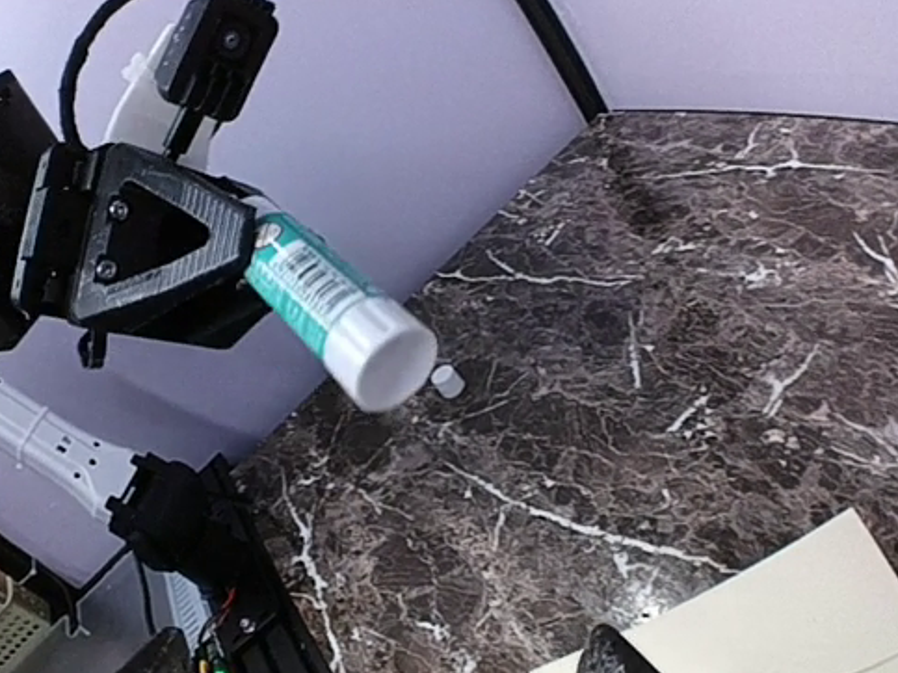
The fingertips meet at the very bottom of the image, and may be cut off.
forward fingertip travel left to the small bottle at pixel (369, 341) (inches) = 2.5
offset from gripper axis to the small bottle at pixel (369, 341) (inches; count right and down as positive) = [-0.1, -1.0]
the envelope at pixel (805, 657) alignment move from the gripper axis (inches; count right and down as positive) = [8.7, 6.8]
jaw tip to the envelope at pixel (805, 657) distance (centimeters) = 29.6
